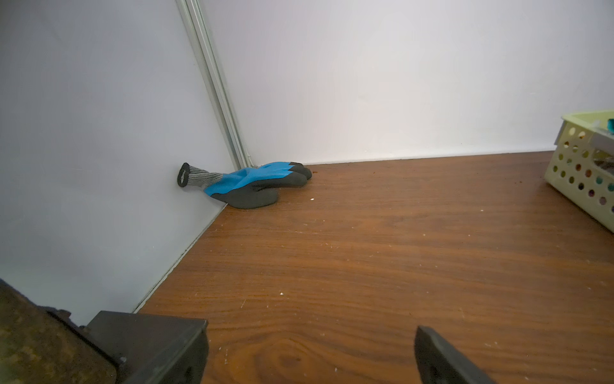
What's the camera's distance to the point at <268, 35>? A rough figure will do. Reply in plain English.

The point at <268, 35> appears at a camera distance of 41 centimetres.

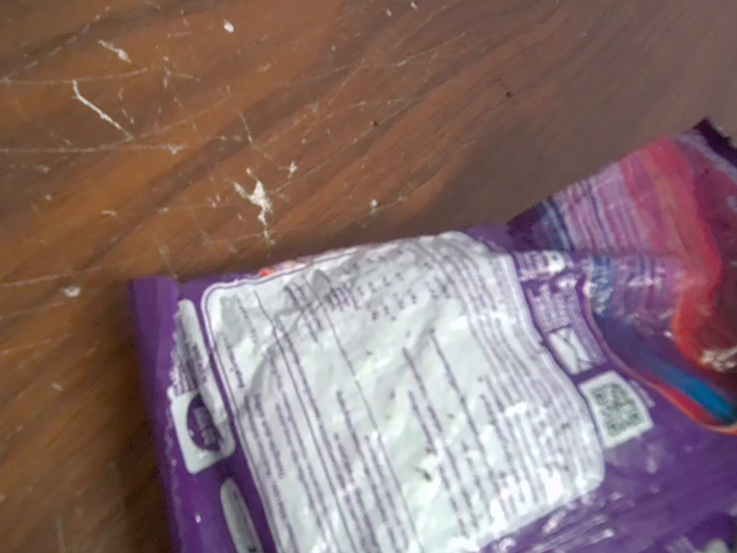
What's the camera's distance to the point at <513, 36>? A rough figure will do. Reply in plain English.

The point at <513, 36> appears at a camera distance of 21 centimetres.

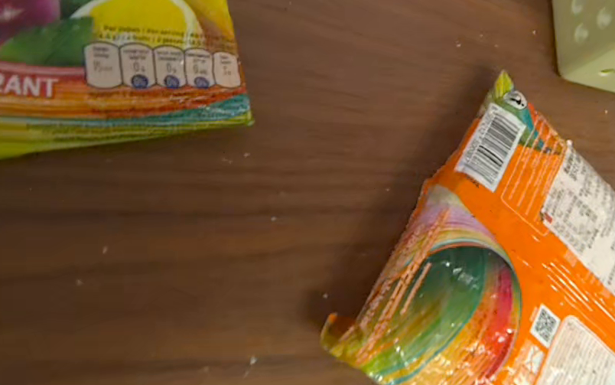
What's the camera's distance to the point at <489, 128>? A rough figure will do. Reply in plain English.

The point at <489, 128> appears at a camera distance of 21 centimetres.

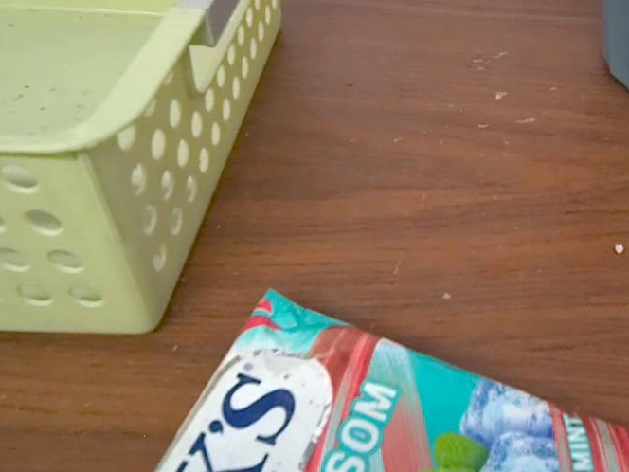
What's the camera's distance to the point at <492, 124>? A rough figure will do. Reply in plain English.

The point at <492, 124> appears at a camera distance of 30 centimetres.

